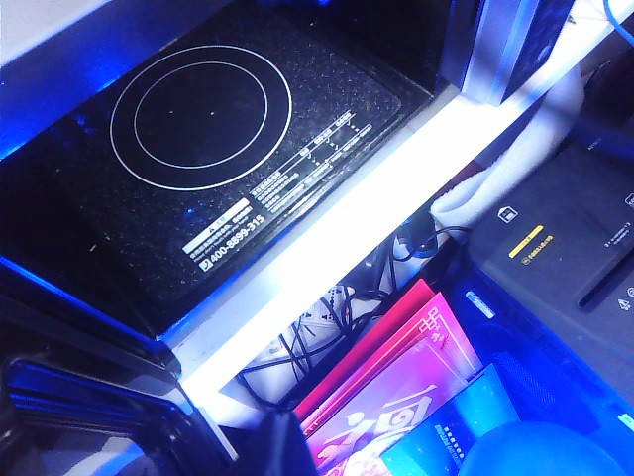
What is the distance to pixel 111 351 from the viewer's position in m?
0.243

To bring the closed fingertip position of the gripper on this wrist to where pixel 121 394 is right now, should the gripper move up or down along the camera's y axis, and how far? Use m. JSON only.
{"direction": "down", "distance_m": 0.038}

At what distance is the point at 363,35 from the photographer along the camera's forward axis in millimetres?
405

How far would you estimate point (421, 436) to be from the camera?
0.708 meters

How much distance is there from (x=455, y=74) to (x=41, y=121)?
1.230 feet

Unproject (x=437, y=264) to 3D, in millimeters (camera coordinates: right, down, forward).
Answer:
(196, 44, 789)

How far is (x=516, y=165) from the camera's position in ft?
2.169

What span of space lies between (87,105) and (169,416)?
0.294 meters

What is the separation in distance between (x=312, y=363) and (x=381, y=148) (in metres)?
0.483

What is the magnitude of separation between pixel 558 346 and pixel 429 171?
12.80 inches

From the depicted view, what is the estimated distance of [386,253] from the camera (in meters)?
0.766

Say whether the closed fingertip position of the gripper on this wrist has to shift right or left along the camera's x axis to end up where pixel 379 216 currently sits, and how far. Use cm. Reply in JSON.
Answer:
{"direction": "right", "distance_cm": 5.8}

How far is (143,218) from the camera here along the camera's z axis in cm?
35.3

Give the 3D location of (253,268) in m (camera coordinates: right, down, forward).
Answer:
(-0.059, 0.024, 0.363)

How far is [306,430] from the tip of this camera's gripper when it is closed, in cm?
48.8

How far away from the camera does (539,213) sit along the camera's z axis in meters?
0.642

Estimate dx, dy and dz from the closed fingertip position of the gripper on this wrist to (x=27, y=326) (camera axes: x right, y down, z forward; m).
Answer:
(-0.109, -0.003, 0.084)

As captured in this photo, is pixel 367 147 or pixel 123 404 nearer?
pixel 123 404

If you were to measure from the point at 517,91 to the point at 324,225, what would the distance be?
0.244 meters

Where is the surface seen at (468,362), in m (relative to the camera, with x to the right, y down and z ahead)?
(0.216, 0.187, 0.685)

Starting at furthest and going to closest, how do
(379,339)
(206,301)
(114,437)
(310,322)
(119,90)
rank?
(310,322), (379,339), (119,90), (206,301), (114,437)

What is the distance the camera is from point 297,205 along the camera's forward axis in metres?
0.353

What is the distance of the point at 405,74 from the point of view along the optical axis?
0.398 meters

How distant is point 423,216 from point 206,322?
445 mm

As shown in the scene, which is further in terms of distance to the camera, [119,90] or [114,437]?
[119,90]

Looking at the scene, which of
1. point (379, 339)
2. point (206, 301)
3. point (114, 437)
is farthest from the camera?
point (379, 339)
